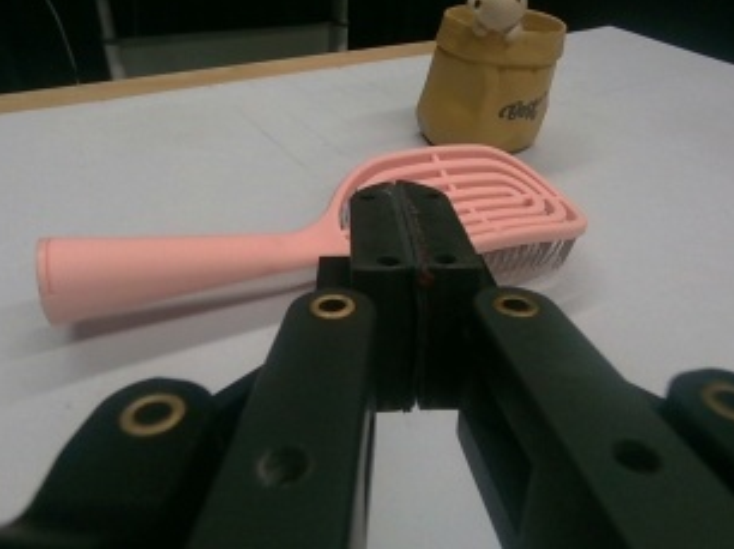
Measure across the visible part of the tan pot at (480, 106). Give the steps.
Real span ≈ 7.5 cm
Edge pixels: (432, 62), (548, 94)
Span in the image = √((548 − 432)² + (94 − 62)²) = 120 px
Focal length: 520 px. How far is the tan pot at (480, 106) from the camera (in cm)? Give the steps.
Distance from the camera = focal length × real span / span in the image = 520 × 7.5 / 120 = 32.5 cm
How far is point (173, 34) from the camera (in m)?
1.627
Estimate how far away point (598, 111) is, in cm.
42.4
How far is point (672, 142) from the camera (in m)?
0.382
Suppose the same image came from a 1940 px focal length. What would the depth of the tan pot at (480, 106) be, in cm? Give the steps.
Distance from the camera = focal length × real span / span in the image = 1940 × 7.5 / 120 = 121.2 cm
